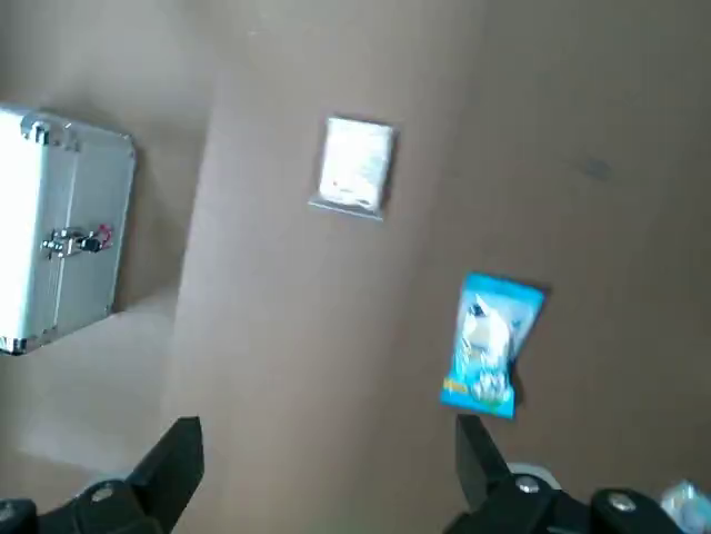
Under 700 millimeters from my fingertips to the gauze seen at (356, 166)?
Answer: Yes
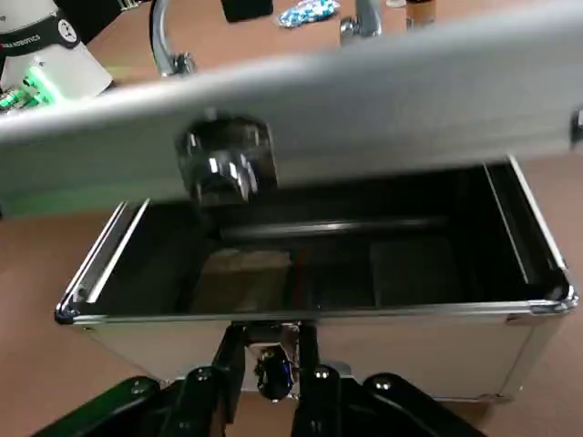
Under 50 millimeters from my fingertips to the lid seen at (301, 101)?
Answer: No
